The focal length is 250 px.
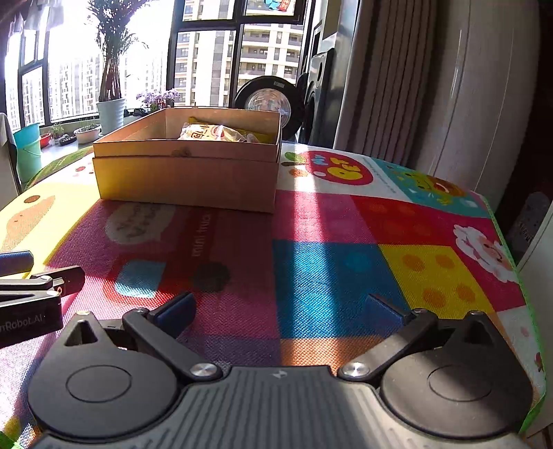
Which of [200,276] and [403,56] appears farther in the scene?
[403,56]

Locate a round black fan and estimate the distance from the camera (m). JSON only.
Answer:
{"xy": [265, 100], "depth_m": 1.614}

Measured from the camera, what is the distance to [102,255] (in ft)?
0.568

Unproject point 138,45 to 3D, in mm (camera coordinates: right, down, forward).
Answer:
(-1472, -1940, 1849)

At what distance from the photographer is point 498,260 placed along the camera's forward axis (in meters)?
0.246

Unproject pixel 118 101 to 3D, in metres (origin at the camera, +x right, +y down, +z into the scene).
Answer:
(-1.533, -1.244, 1.855)

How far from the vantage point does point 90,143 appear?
6.640 ft

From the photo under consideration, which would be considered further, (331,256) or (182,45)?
(182,45)

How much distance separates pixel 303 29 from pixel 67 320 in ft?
8.858

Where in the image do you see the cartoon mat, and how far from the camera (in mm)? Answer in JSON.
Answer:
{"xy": [345, 259], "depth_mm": 215}

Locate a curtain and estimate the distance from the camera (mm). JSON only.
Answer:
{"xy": [397, 76], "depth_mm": 673}

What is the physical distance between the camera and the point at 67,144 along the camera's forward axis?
2022 millimetres

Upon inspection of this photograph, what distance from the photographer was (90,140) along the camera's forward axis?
205.1 centimetres

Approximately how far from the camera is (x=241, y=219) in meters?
0.241

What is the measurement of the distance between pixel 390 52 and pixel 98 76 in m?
3.113

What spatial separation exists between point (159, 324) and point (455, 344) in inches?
4.03

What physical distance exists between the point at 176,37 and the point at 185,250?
2.769 m

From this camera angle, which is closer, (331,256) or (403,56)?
(331,256)

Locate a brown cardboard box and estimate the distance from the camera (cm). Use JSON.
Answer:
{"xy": [186, 176], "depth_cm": 22.7}

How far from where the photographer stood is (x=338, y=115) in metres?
0.875

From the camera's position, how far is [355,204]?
0.297 metres
